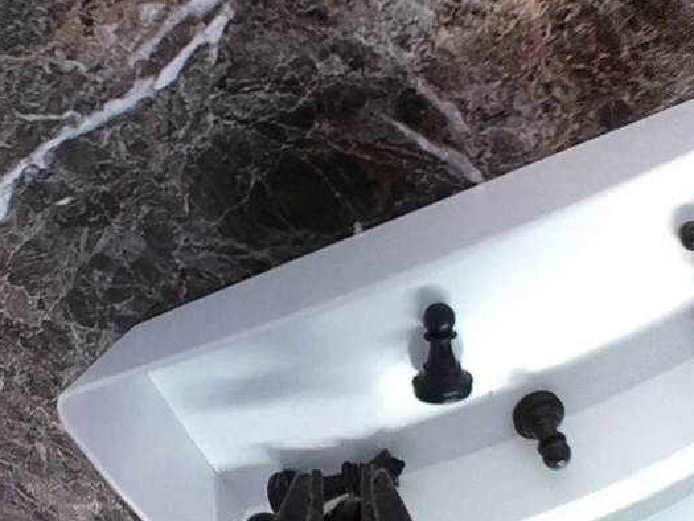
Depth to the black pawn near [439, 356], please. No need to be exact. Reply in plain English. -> Looking through the camera, the black pawn near [439, 356] is about 11cm away.
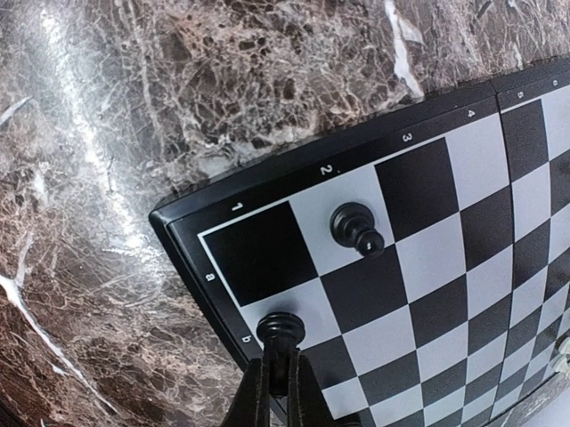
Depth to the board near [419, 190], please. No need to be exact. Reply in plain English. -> Looking through the camera, the board near [419, 190] is about 10cm away.
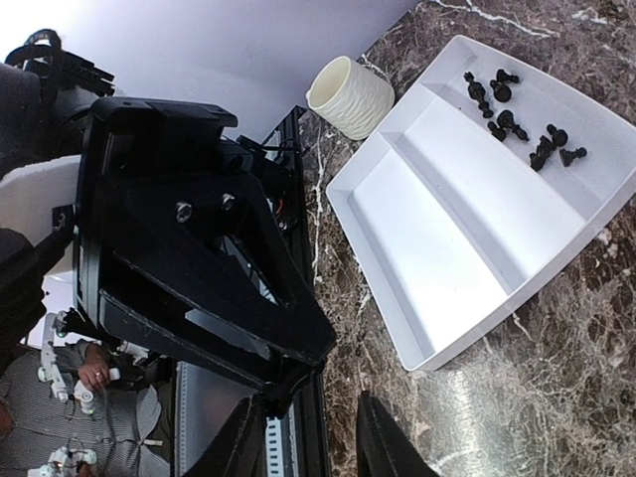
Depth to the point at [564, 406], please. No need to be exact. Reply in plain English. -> Looking through the camera, the point at [564, 406] is about 18cm away.
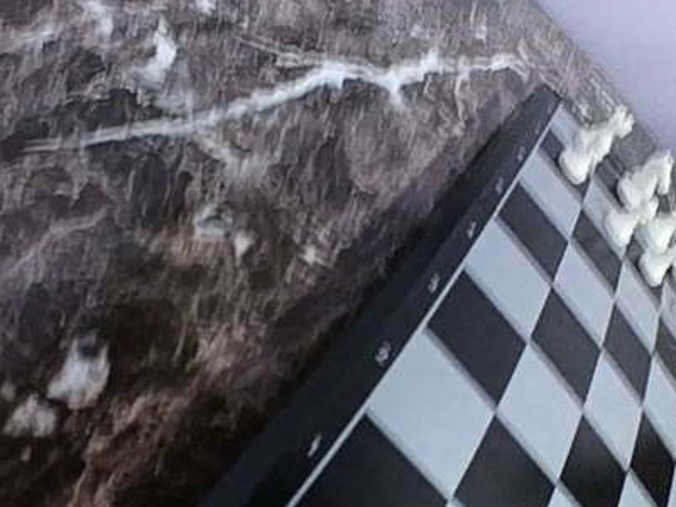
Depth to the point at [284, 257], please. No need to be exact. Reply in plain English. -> Looking through the camera, the point at [284, 257] is about 16cm away.
